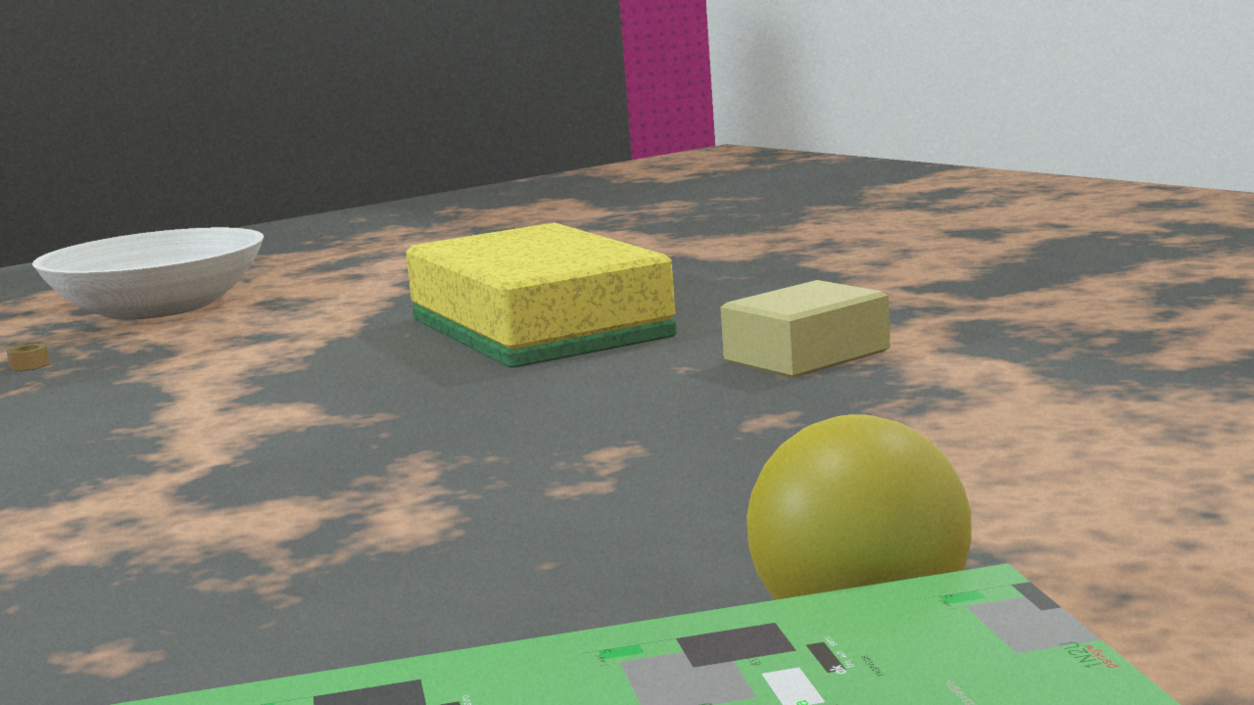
Question: Camera-to-block at <805, 327> range? No need to be exact. Say it as you would aloud.
Answer: Five hundred three millimetres.

Question: Which of the ball at <856, 509> and the sponge at <542, 293> is the camera farther from?
Answer: The sponge.

Question: Camera distance of the nut at <27, 356>? No need to be exact. Say it as you would aloud.
Answer: Five hundred ninety-four millimetres.

Question: How far is the nut at <27, 356> to the block at <805, 327>? No need to be exact. Say it as you would aloud.
Answer: Two hundred eighty-four millimetres.

Question: Report the depth value at pixel <774, 636>. No need to be exact. Say it as you would aloud.
Answer: Two hundred seventy-five millimetres.

